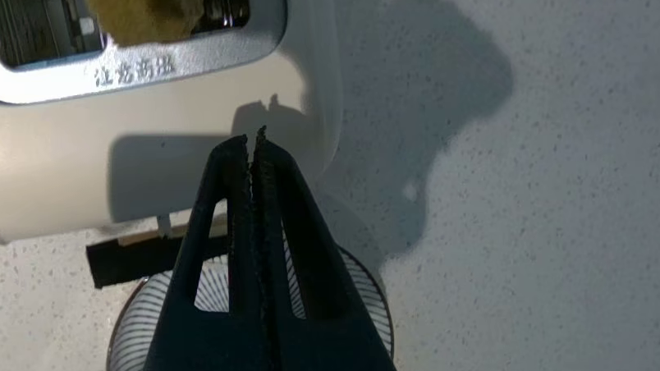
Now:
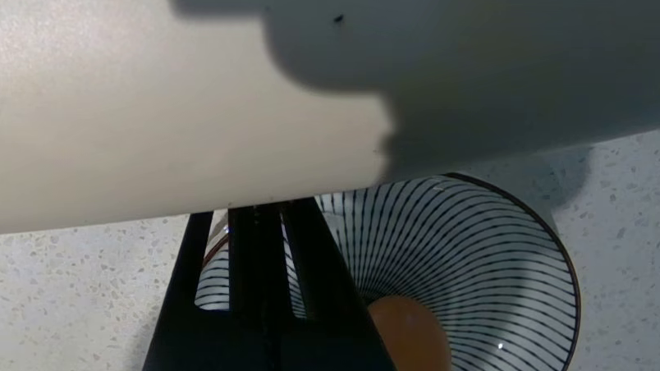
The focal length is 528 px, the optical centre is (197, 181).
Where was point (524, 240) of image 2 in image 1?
[348, 274]
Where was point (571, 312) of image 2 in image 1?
[387, 323]
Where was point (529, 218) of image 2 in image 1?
[346, 257]
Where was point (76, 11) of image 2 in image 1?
[73, 145]
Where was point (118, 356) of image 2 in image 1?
out of view
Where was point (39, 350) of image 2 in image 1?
out of view
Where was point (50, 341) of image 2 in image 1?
out of view
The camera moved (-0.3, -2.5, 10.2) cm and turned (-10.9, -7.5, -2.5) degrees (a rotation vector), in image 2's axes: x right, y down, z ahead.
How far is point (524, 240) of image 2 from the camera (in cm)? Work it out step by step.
Same point in image 1: (348, 274)
Lens distortion: small
With the camera's turn undone = (348, 274) rotated by (10.9, 7.5, 2.5) degrees = (421, 183)
Disparity in x = 421 - 524 = -103 px
Pixels from centre = 421 - 197 = 224 px
Depth = (focal length * move right - pixels from centre * move ahead) / disparity = (528 * (-0.3) - 224 * 10.2) / (-103) = (-158.4 - 2284.8) / (-103) = -2443.2 / (-103) = 23.7 cm
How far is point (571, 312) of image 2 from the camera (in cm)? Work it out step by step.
Same point in image 1: (387, 323)
Lens distortion: too large to triangulate
Depth ~ 23.5 cm
